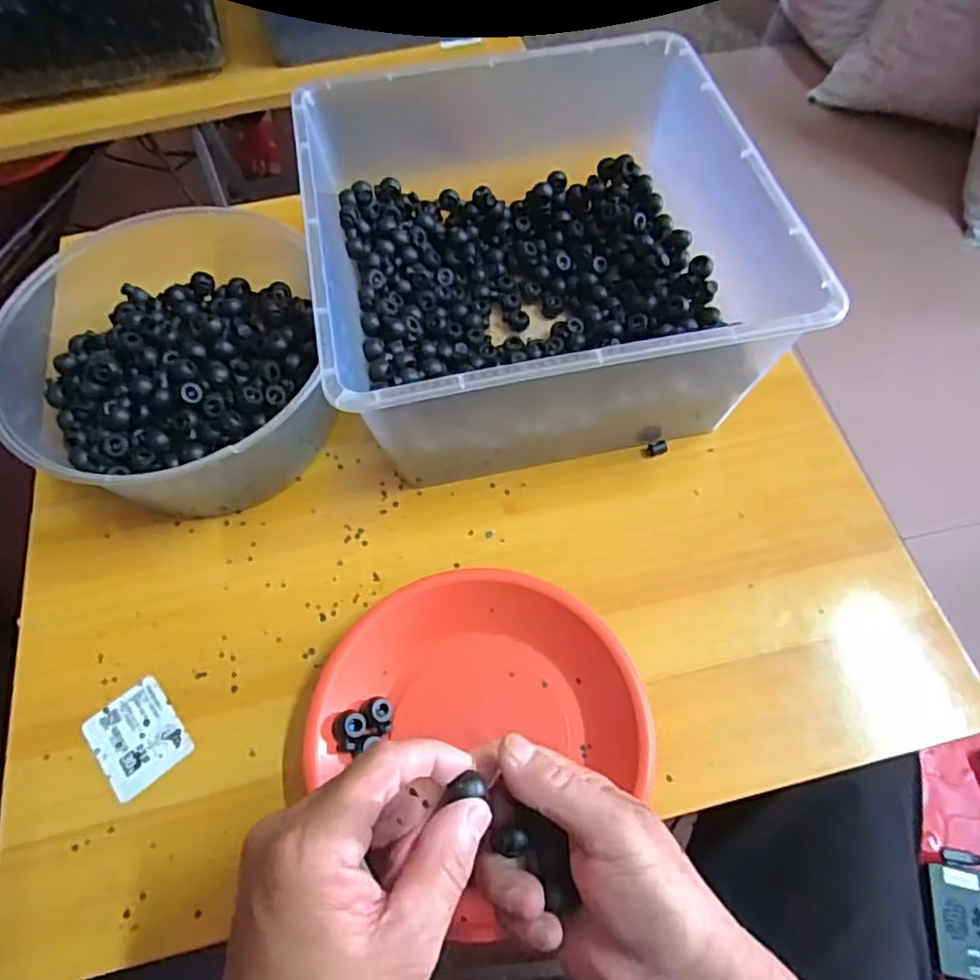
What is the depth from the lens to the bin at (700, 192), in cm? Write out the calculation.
Edge pixels: (319, 370), (844, 286)
Physical span across the line of sight ~ 39.8 cm
Span in the image = sqrt((844 - 319)**2 + (370 - 286)**2) = 532 px
Focal length ~ 660 px
Distance = focal length * physical span / span in the image = 660 * 39.8 / 532 = 49.4 cm
